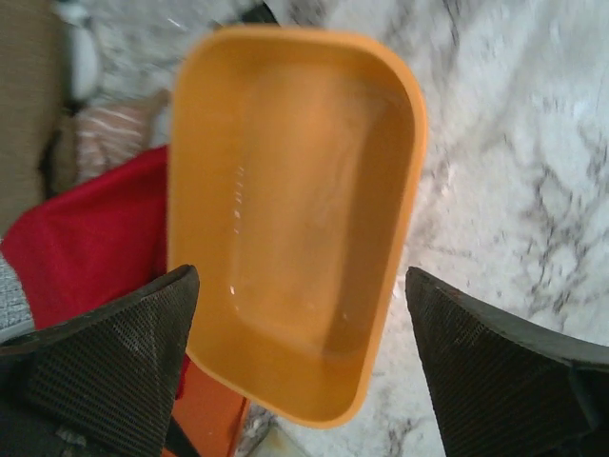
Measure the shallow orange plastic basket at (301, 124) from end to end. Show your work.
Physical size ≈ 23.6 cm
Endpoints: (279, 413), (306, 30)
Size in the image = √((306 − 279)² + (413 − 30)²) = 384 px
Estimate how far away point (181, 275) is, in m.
0.130
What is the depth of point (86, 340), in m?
0.076
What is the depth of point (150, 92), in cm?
33.4
